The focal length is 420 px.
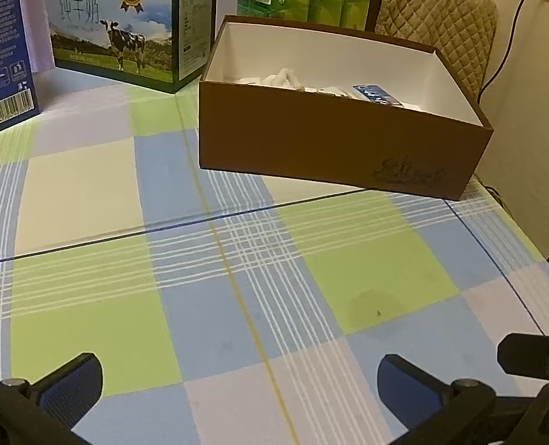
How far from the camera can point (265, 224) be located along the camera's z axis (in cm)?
50.5

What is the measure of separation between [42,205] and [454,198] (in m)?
0.555

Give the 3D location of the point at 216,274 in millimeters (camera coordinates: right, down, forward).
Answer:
(-61, 54, 445)

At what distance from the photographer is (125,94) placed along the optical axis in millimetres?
677

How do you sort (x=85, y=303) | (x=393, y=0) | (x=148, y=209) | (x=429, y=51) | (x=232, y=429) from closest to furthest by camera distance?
(x=232, y=429), (x=85, y=303), (x=148, y=209), (x=429, y=51), (x=393, y=0)

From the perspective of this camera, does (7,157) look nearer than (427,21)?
Yes

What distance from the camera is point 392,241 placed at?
1.677 ft

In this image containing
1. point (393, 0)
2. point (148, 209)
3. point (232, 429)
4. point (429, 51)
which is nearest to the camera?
point (232, 429)

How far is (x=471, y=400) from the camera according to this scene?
83mm

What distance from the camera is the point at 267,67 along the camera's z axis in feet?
2.338

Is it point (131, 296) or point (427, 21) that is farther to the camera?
point (427, 21)

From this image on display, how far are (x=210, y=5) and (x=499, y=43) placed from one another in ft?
2.672

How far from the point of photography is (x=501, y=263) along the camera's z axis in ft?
1.669

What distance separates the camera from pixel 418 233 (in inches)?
20.78

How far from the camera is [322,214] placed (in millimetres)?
529

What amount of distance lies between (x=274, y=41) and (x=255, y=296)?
1.494 ft

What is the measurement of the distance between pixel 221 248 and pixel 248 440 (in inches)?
8.54

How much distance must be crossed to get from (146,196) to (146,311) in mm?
168

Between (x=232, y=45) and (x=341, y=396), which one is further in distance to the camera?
(x=232, y=45)

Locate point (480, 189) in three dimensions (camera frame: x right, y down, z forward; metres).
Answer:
(0.322, -0.057, 0.613)

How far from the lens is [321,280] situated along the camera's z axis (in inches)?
17.95

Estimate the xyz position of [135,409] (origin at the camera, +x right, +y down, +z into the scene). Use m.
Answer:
(-0.118, 0.159, 0.326)

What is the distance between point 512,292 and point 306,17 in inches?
21.72
